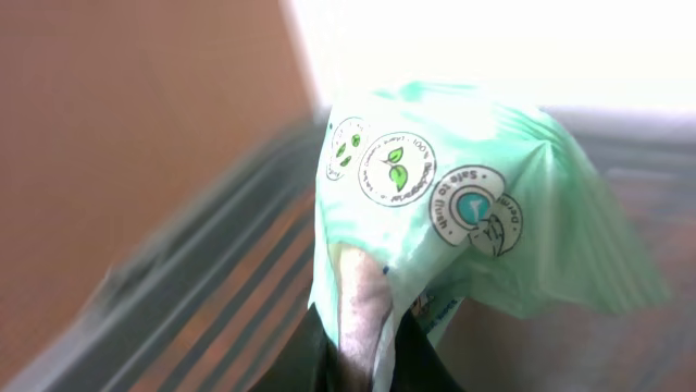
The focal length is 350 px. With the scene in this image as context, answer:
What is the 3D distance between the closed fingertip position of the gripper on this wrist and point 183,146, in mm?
389

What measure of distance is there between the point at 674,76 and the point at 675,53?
22 mm

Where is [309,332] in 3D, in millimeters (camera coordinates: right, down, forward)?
(-9, 29, 75)

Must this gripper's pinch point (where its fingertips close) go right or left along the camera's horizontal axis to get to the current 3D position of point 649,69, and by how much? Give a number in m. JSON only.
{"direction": "right", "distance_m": 0.300}

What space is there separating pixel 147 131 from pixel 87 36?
9.9 cm

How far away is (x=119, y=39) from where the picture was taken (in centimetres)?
34.4

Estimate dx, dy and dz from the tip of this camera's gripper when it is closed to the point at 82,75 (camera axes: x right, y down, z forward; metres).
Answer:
(-0.247, -0.146, 0.228)

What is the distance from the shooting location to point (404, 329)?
76 mm

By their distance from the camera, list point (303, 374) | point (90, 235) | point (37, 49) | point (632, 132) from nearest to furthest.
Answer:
1. point (303, 374)
2. point (37, 49)
3. point (90, 235)
4. point (632, 132)

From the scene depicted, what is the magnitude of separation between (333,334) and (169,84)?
1.335 ft

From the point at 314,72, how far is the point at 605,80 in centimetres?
36.1

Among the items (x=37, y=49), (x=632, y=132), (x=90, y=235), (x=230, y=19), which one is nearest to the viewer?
(x=37, y=49)

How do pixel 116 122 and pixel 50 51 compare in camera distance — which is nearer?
pixel 50 51

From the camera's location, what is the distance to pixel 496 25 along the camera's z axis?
15.16 inches

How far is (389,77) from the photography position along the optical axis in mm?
475

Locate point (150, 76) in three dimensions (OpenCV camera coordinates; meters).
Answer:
(-0.214, -0.129, 0.376)

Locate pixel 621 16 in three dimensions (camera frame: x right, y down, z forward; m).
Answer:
(0.261, -0.173, 0.336)

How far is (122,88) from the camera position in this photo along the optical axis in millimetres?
354

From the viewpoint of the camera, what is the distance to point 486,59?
0.410 metres

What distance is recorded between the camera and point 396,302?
7.8 cm

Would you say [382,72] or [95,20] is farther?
[382,72]

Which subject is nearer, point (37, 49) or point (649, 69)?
point (37, 49)

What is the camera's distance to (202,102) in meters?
0.429

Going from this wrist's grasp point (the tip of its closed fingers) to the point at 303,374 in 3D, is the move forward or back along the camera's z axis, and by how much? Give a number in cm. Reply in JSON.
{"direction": "back", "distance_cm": 3.6}

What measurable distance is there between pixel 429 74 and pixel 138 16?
13.04 inches

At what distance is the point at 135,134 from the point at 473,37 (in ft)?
1.272

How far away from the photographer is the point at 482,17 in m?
0.387
